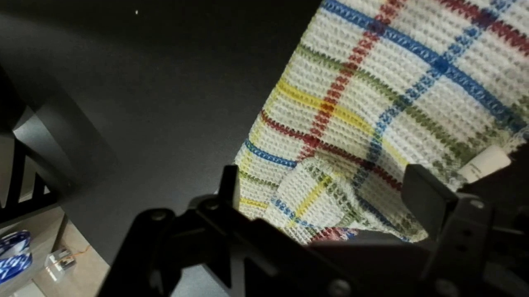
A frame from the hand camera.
What's the actual width across the white tag at (485,164)? Tell me briefly.
Best guess: 1.1 centimetres.

How long is the white tag at (485,164) in actual size? Tell me briefly.
I'd put the white tag at (485,164) at 2.4 centimetres.

